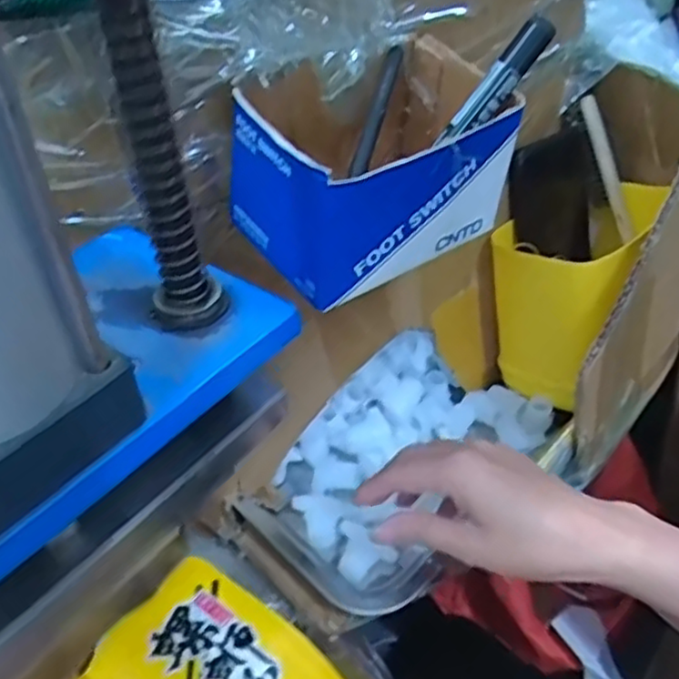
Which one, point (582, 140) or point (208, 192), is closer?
point (208, 192)

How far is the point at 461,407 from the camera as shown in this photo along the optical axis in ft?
1.772

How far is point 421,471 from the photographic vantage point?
0.388 meters

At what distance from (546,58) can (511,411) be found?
0.259m

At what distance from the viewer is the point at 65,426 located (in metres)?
0.225

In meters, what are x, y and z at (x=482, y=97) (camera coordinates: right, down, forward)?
(0.067, -0.112, 0.322)

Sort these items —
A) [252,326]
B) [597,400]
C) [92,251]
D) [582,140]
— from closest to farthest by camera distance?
[252,326] → [92,251] → [597,400] → [582,140]

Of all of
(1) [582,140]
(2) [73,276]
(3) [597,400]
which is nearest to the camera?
(2) [73,276]

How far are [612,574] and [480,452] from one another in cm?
8.8

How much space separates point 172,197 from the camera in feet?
0.869

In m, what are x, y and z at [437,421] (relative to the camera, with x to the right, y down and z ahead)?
(0.074, 0.062, 0.523)

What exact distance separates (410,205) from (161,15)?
0.452 ft

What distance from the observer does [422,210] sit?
0.317 m

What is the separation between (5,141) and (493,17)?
336 millimetres

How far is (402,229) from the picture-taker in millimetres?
317

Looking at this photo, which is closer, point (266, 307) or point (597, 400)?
point (266, 307)

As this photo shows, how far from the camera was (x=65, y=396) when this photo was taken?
22.4 centimetres

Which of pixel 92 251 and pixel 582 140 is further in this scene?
pixel 582 140

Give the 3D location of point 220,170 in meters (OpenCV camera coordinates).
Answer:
(-0.060, -0.085, 0.348)

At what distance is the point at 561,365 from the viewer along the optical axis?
50.9 cm

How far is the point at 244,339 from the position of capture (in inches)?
11.18

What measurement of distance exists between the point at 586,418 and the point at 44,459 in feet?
1.176

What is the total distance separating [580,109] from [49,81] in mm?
387
